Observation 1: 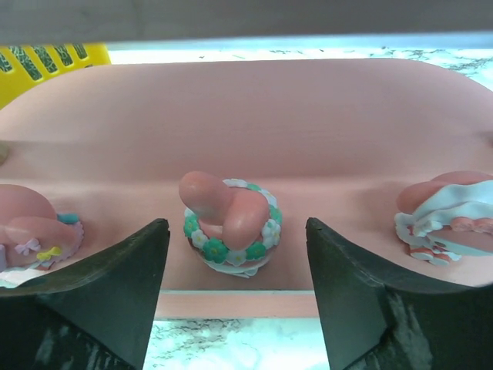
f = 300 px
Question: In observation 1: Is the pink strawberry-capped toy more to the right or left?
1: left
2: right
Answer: 2

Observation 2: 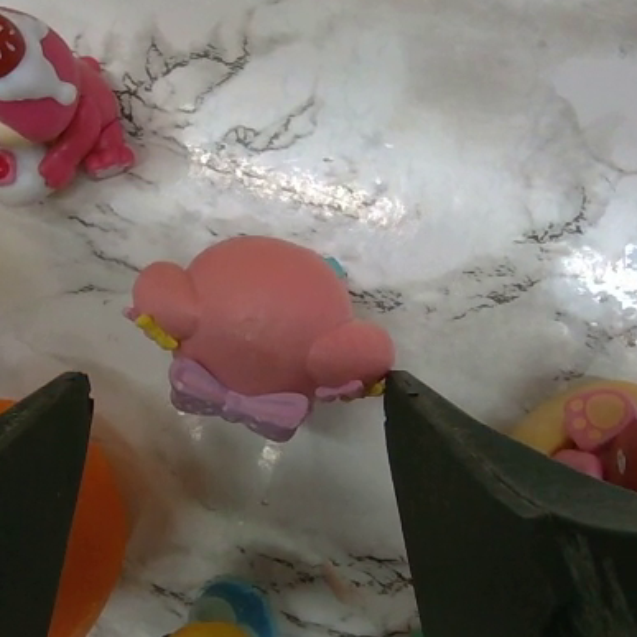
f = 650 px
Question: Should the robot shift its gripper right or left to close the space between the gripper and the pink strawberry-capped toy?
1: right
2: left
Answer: 2

